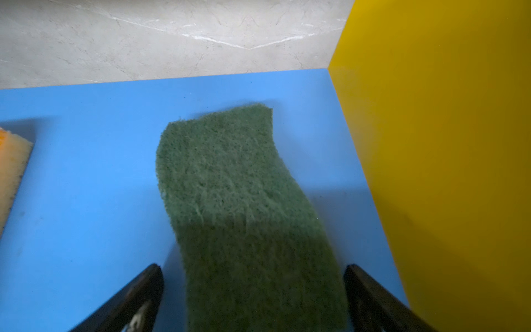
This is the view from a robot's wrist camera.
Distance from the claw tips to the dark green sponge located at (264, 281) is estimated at 1.8cm.
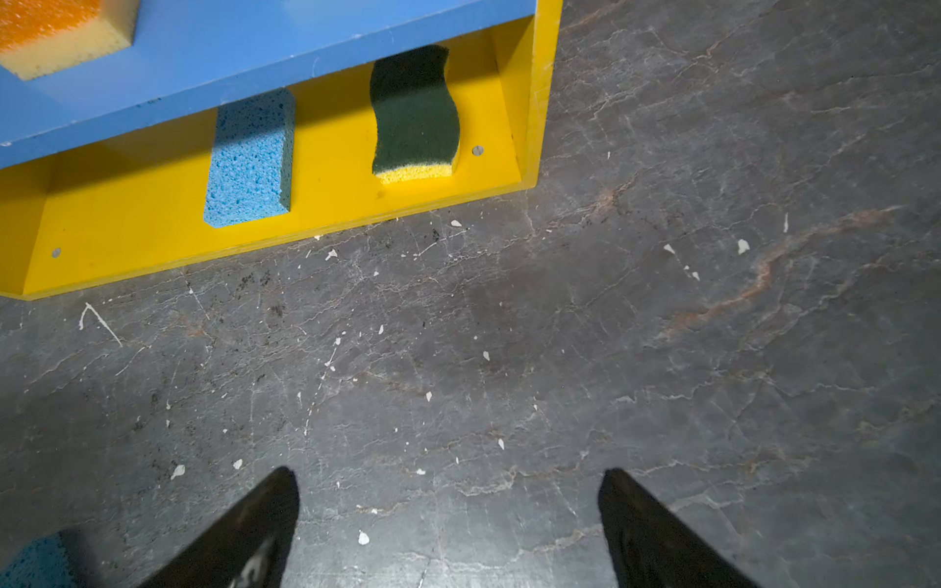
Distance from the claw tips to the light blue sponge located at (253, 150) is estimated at 32.2cm.
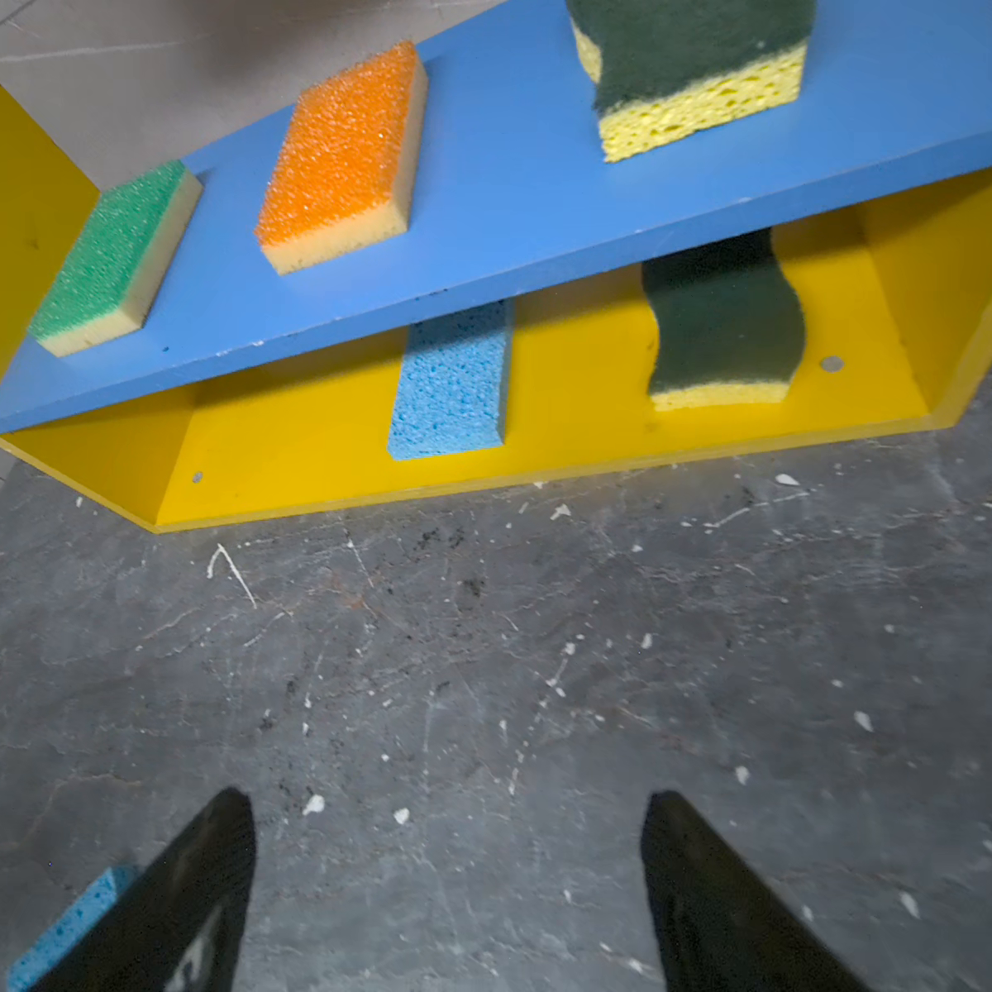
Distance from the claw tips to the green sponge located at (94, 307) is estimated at 30.7cm.
